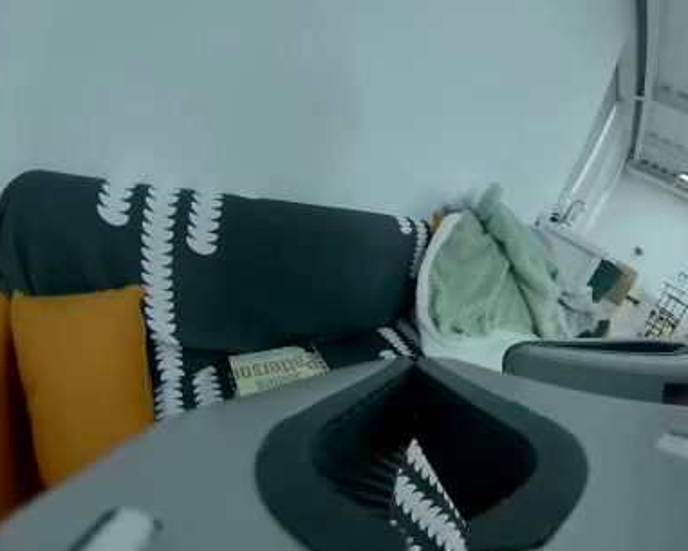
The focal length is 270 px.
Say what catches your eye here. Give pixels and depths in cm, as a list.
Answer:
- book [277,367]: 49.6 cm

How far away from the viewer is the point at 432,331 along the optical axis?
60.9cm

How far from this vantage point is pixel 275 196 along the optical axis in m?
0.488

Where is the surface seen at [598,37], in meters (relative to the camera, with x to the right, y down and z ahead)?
(1.219, -1.173, 0.656)

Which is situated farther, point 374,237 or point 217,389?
point 374,237

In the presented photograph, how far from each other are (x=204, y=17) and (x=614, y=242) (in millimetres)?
5903

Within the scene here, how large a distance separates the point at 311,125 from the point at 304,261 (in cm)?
24.2

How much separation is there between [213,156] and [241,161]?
0.143ft

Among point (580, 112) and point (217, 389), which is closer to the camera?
point (217, 389)

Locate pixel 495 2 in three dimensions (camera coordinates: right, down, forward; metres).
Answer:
(0.328, -0.649, 0.387)

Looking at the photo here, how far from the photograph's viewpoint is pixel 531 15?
1.455ft

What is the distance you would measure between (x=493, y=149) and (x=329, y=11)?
0.676m

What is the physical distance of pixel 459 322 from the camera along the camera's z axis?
23.90 inches

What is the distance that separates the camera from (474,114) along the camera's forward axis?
59.9cm

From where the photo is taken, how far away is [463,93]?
0.534 metres

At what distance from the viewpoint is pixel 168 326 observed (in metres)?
0.409

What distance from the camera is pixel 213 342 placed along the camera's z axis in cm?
46.1

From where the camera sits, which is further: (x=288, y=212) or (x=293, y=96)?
(x=288, y=212)
